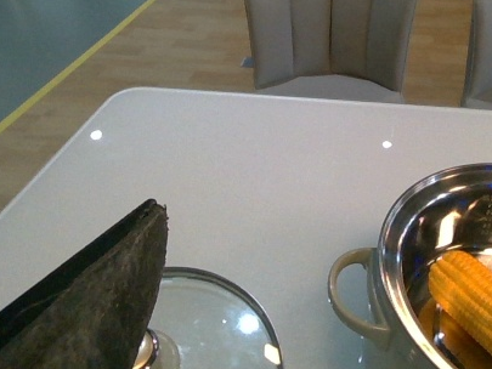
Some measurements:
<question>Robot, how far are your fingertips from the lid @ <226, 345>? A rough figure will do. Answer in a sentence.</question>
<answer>The gap between the jaw tips and the lid @ <226, 345> is about 16 inches.</answer>
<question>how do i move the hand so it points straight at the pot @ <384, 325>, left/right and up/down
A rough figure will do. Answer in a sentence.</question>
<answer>The in-plane displacement between the gripper axis and the pot @ <384, 325> amounts to 1 inch right and 9 inches down.</answer>
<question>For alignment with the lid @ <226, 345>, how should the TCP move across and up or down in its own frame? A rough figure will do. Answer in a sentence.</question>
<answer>The sideways and vertical offset from the gripper's axis to the lid @ <226, 345> is 4 inches left and 13 inches down.</answer>
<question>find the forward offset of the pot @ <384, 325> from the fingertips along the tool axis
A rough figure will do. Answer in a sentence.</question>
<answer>For the fingertips to be even with the pot @ <384, 325>, the arm must advance 5 inches.</answer>
